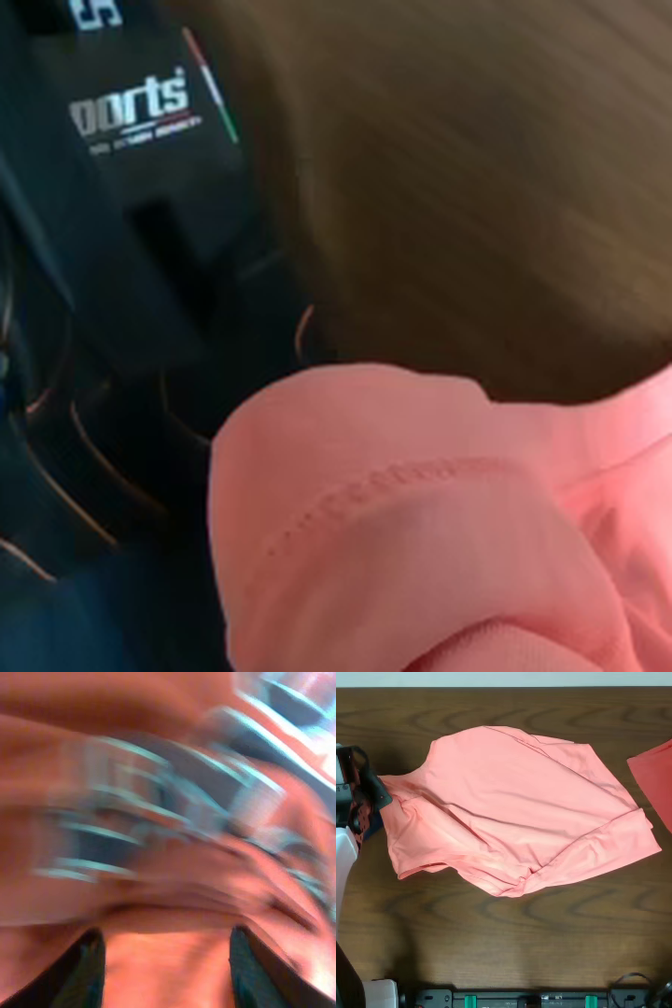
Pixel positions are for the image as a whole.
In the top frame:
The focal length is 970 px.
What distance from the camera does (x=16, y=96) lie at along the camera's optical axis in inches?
5.58

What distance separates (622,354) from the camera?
0.869ft

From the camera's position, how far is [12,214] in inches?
5.52

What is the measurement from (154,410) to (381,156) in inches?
4.57

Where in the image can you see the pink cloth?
[401, 670]

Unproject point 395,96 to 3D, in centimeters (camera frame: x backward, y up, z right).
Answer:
(-27.0, 6.5, 1.6)

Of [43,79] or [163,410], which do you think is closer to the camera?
[43,79]

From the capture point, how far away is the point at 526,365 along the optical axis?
0.257m

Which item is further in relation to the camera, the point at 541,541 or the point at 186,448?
the point at 186,448

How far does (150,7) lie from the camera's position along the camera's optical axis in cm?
17.0

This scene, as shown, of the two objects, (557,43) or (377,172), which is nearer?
(377,172)

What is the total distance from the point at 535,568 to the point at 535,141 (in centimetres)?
20.0

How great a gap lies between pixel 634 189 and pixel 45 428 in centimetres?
18.4

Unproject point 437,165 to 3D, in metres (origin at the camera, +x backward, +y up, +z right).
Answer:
(-0.267, 0.046, 0.027)

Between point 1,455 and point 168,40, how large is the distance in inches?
3.03

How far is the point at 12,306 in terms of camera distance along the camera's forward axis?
14.0cm

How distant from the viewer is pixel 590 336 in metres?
0.264

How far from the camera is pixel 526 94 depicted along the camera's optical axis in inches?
10.99
